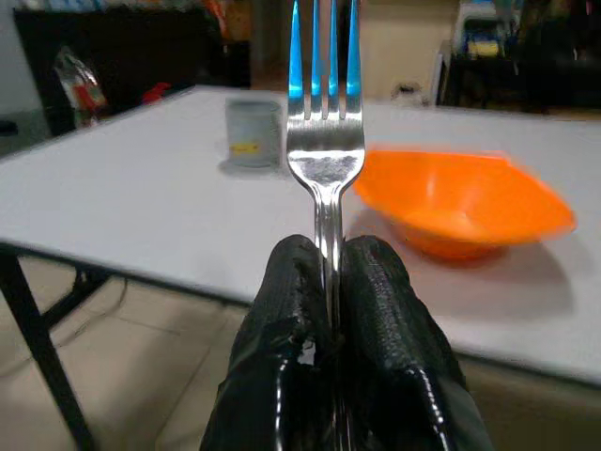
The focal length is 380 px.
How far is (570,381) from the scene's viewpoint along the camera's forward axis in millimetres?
250

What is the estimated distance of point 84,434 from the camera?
0.764 m

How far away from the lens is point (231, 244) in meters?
0.372

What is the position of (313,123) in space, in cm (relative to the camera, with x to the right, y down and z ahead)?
(0.4, -3.1, 12.2)

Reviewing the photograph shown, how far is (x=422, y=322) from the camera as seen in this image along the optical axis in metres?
0.063

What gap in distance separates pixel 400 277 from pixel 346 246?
0.065 feet

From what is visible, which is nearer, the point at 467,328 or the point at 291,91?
the point at 291,91

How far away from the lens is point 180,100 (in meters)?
0.846

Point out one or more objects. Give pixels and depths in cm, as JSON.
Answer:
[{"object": "metal fork", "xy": [325, 122], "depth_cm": 12.1}]

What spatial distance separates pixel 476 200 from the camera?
381mm

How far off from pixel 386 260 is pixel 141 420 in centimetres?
98.4

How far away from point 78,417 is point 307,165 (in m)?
0.850

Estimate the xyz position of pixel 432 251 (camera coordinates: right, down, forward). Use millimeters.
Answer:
(117, 26, 341)

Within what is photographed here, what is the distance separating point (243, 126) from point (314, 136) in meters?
0.367

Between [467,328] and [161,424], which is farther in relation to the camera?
[161,424]

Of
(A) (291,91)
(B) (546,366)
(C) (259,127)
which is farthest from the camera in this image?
(C) (259,127)

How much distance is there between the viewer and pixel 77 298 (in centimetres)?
65.9

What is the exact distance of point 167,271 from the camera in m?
0.339
